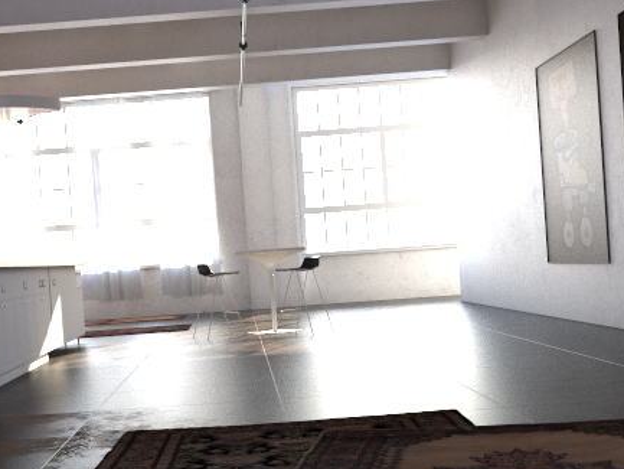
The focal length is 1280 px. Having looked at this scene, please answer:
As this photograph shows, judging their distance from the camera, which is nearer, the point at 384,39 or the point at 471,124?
the point at 384,39

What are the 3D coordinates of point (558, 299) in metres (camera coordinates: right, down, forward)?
(2.60, 0.69, 13.80)

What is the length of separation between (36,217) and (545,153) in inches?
420

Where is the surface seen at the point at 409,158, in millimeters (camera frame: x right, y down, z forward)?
(1671, -1312, 22337)

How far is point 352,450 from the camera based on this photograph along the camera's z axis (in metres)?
5.22

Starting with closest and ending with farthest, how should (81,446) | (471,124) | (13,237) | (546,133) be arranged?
(81,446), (546,133), (471,124), (13,237)

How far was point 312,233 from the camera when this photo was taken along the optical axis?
2222 centimetres

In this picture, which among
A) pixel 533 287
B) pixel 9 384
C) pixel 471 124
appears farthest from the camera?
pixel 471 124

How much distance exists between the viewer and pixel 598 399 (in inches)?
263

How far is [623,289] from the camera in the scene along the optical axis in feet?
37.8

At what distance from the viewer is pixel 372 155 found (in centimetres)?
2231

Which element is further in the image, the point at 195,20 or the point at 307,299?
the point at 307,299

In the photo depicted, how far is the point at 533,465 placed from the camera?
4649mm

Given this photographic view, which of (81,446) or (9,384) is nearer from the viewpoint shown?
(81,446)

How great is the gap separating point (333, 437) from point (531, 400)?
1.56 metres

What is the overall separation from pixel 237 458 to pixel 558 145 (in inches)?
347

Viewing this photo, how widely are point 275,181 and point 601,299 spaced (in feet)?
34.1

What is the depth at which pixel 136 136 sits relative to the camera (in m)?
21.9

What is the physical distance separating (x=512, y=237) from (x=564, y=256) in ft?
8.01

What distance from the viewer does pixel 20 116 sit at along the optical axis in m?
14.4

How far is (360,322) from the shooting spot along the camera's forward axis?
50.5 feet

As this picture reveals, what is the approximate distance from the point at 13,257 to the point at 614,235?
491 inches

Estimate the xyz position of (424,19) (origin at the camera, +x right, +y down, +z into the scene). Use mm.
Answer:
(1402, -2712, 16453)
